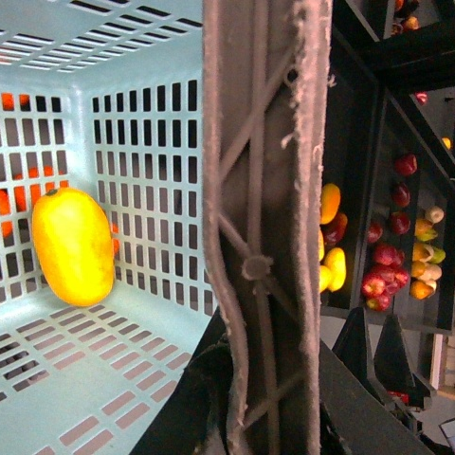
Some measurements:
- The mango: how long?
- 10.0 centimeters
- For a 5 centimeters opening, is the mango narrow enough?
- No
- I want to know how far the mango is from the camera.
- 29.9 centimeters
